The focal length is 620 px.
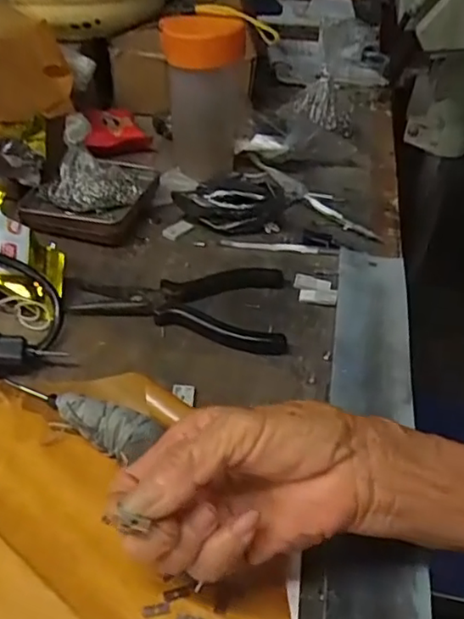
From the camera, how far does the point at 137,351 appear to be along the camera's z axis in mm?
430

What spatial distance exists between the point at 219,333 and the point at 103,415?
0.403 ft

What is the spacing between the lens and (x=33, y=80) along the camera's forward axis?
638 mm

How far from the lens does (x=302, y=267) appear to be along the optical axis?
53.0 cm

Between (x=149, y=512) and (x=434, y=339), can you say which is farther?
(x=434, y=339)

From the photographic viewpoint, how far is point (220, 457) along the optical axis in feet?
0.79

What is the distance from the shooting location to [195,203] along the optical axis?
56.1 centimetres

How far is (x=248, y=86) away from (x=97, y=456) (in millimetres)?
531

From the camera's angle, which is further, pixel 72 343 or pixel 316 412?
pixel 72 343

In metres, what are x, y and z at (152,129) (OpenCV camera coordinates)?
(-0.095, -0.212, 0.750)

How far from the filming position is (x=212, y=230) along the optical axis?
560mm

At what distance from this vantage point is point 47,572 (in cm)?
28.9

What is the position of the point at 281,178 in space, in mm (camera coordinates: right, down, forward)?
(49, -132, 643)

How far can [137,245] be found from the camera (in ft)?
1.77

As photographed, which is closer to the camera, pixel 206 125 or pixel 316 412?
pixel 316 412

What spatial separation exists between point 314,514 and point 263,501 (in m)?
0.02

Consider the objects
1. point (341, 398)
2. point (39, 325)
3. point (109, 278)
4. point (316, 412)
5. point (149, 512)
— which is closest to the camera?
point (149, 512)

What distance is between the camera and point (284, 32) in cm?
112.4

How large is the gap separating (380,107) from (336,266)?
1.366 ft

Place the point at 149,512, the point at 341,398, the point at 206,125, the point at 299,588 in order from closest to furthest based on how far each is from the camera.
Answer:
1. the point at 149,512
2. the point at 299,588
3. the point at 341,398
4. the point at 206,125

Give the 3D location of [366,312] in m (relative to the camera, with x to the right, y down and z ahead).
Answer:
(0.101, 0.003, 0.470)

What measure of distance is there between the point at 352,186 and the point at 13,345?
0.41m

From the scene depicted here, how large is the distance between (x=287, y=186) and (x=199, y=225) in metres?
0.11
